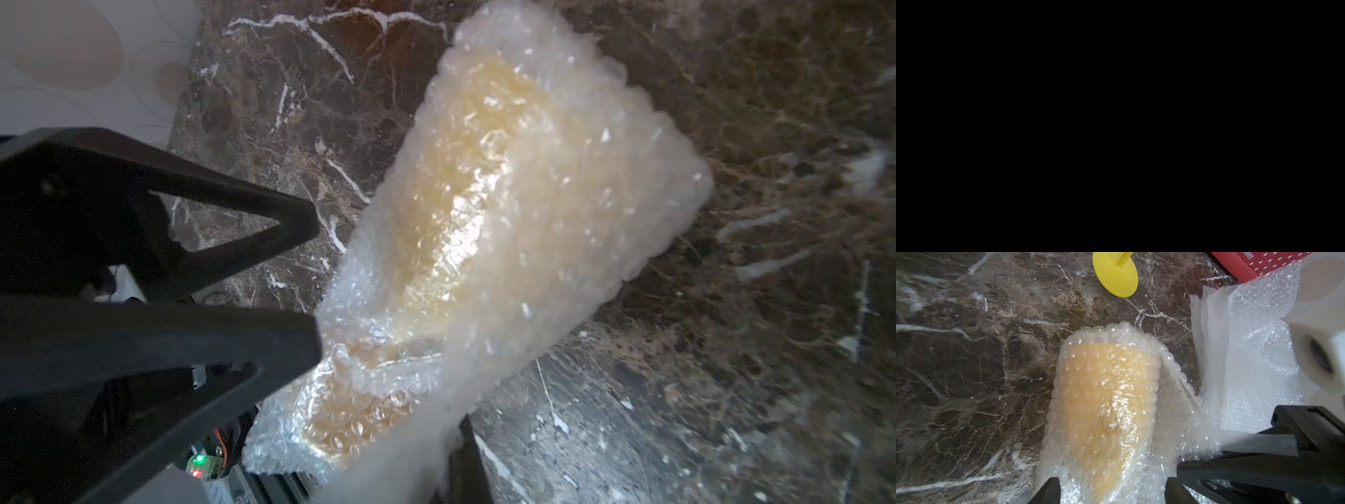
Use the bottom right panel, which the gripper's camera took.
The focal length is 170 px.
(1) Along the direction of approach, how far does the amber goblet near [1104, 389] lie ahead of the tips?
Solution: Around 5.4 centimeters forward.
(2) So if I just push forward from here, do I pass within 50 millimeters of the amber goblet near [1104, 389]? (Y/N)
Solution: Y
